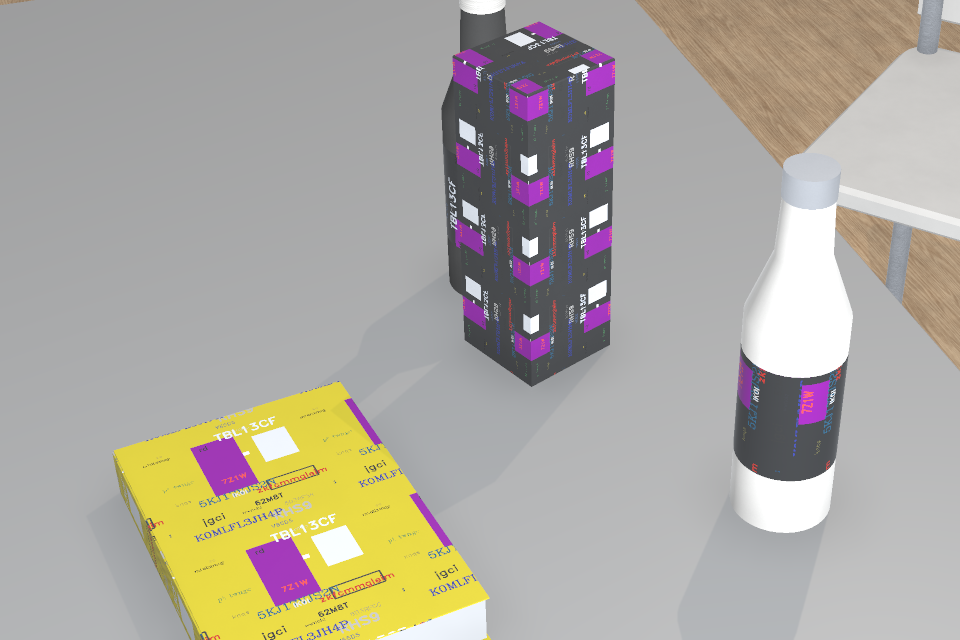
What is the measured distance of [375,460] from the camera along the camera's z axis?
101.1 centimetres

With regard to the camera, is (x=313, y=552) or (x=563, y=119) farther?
(x=563, y=119)

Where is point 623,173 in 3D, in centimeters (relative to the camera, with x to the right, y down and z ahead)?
(11.3, -11.6, 133.8)

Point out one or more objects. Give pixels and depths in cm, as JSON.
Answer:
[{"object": "box", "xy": [535, 198], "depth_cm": 103.7}]

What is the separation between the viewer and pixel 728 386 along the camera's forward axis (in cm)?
111.3

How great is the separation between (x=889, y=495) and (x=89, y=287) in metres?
0.58

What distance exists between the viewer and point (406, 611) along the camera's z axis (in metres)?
0.91

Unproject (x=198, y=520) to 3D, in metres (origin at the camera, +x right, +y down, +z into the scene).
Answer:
(-0.161, 0.115, 0.972)

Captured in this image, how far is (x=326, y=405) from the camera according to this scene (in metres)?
1.05

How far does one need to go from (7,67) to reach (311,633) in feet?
2.65

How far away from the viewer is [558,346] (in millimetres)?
1117

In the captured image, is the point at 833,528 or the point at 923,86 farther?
the point at 923,86

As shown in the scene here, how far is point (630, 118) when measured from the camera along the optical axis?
1411 millimetres

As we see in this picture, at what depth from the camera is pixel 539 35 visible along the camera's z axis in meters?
1.05

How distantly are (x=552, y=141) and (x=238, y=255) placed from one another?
32.9cm

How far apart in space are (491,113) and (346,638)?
0.33 m

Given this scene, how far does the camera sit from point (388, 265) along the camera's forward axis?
124.1 cm
